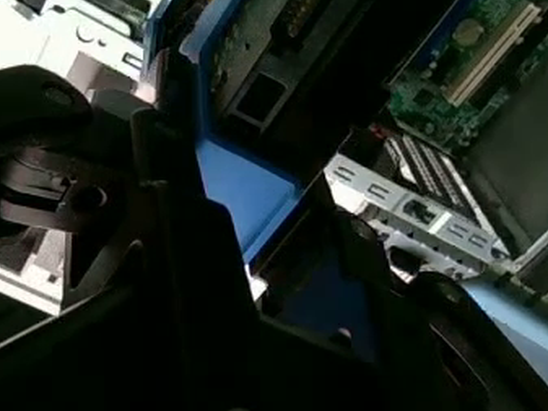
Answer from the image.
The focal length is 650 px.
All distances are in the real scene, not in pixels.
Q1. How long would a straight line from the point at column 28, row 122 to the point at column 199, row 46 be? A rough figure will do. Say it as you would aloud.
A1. seven centimetres

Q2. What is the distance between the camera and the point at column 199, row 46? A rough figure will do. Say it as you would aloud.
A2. sixteen centimetres

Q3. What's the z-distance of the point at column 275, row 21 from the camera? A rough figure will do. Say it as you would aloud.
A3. thirteen centimetres

